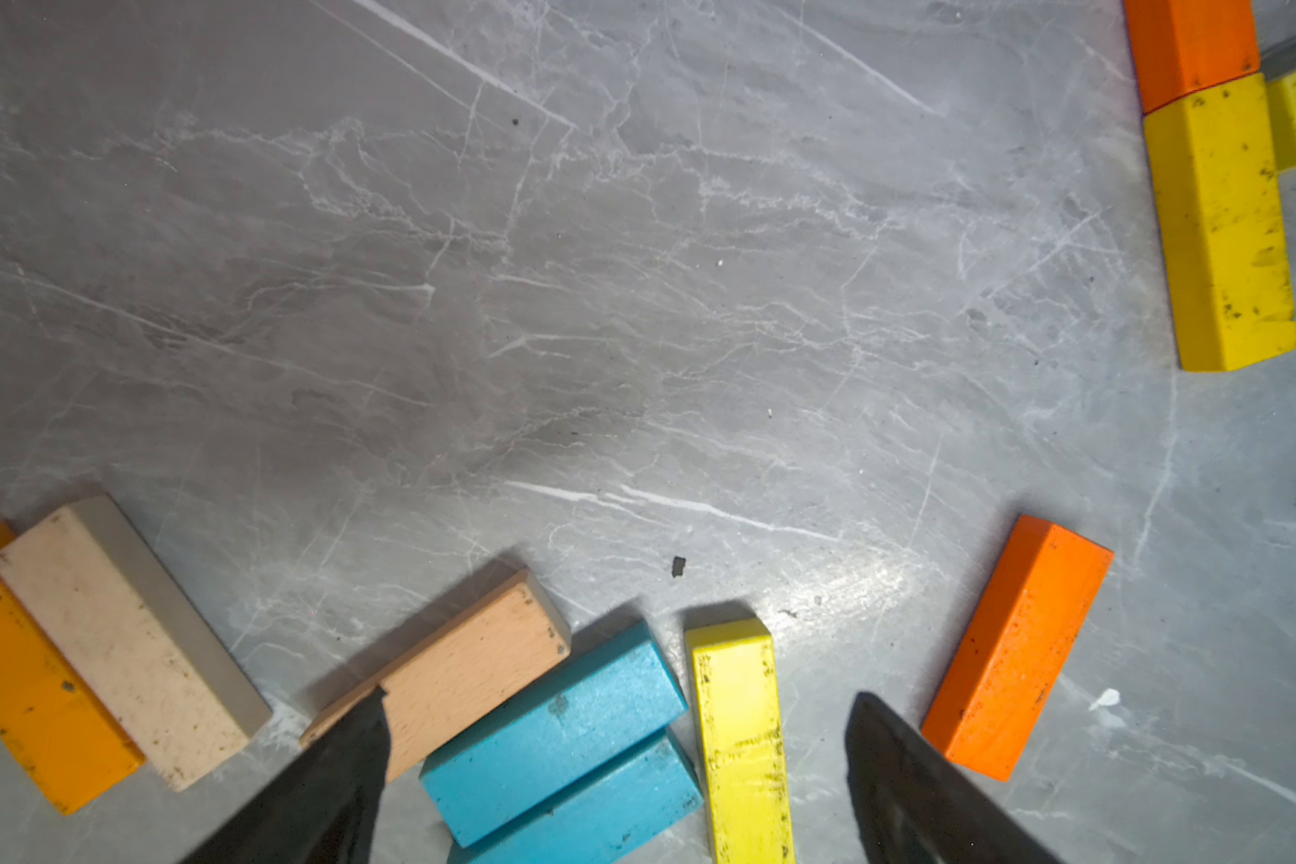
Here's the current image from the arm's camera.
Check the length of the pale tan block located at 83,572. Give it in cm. Probably 8.8 cm.
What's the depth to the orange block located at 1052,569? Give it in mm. Its depth is about 180 mm.
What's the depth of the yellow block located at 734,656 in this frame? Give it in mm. That's 172 mm.
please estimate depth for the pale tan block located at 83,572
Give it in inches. Roughly 6.0 in.
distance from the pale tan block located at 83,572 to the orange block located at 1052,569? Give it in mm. Around 321 mm, point to point.
